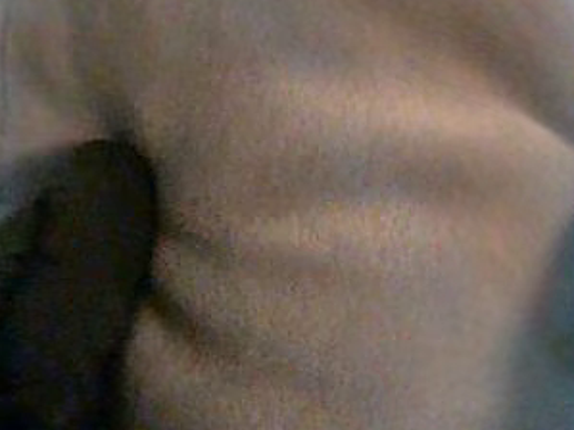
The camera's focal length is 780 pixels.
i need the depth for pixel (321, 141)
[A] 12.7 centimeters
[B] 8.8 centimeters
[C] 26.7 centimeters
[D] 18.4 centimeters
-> B
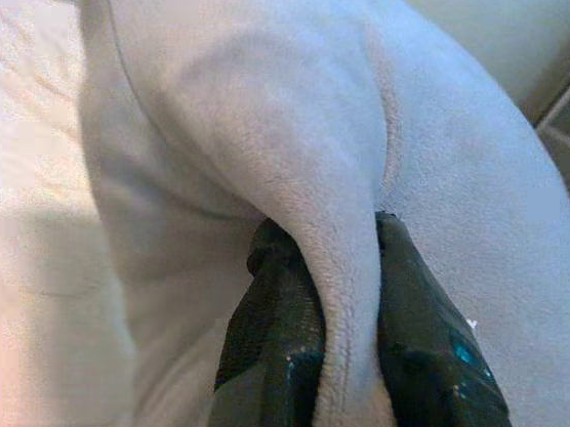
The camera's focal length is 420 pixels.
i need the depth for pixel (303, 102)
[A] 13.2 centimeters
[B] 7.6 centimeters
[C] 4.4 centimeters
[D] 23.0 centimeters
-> B
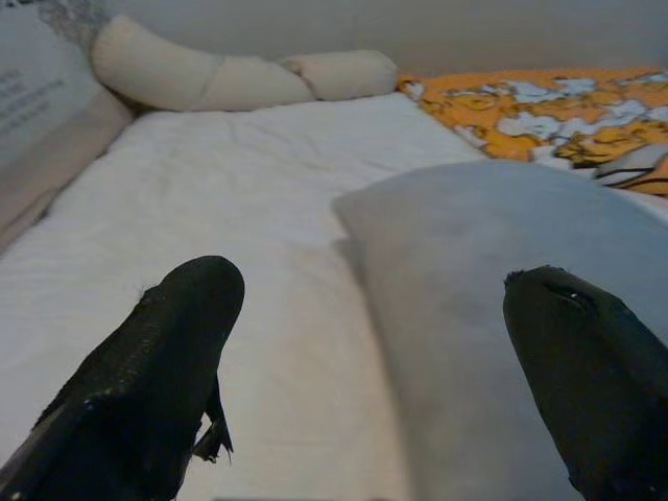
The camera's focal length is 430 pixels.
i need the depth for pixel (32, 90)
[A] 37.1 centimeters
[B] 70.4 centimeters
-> B
